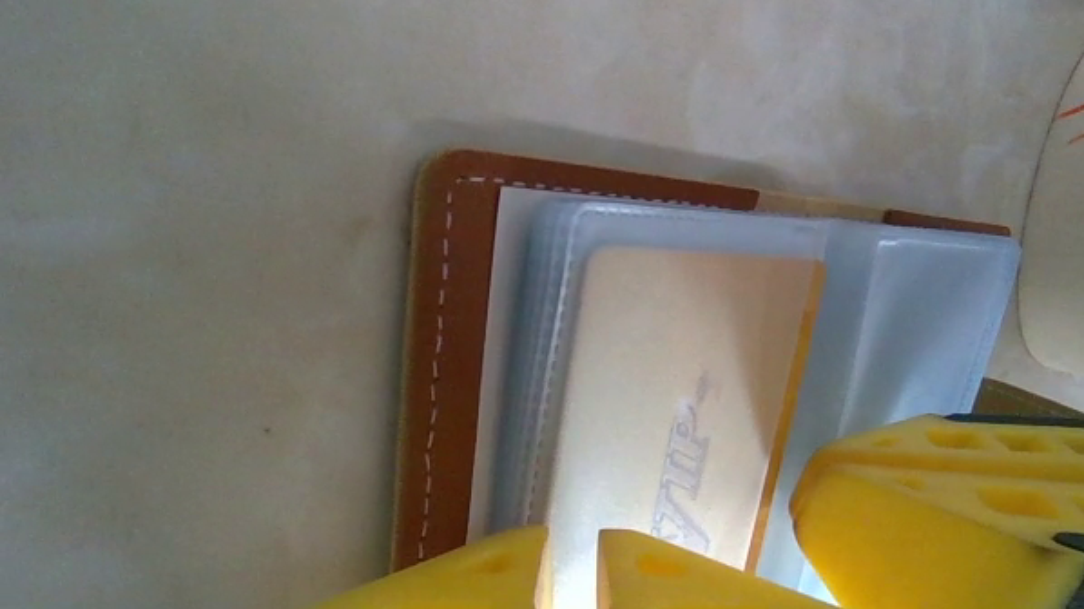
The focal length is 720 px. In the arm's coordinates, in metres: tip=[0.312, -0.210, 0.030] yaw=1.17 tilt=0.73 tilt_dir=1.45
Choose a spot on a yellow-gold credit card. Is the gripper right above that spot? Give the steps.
Yellow-gold credit card: at (680, 388)
Spot straight below the gripper: (555, 549)
Offset right in the image ≈ 0.023 m
Offset up in the image ≈ 0.018 m
Image right, in the arm's axes = (cos(yaw), sin(yaw)) = (cos(1.17), sin(1.17)) = (0.390, 0.921)
Image up, in the arm's axes = (-sin(yaw), cos(yaw)) = (-0.921, 0.390)
Move = offset right * image right + offset up * image up = 0.023 * (0.390, 0.921) + 0.018 * (-0.921, 0.390) = (-0.008, 0.028) m
New position = tip + move = (0.312, -0.210) + (-0.008, 0.028) = (0.304, -0.182) m
Distance to move = sqrt((-0.008)^2 + 0.028^2) = 0.029 m
Lined up (within 0.02 m)? 0.029 >= 0.02, so no
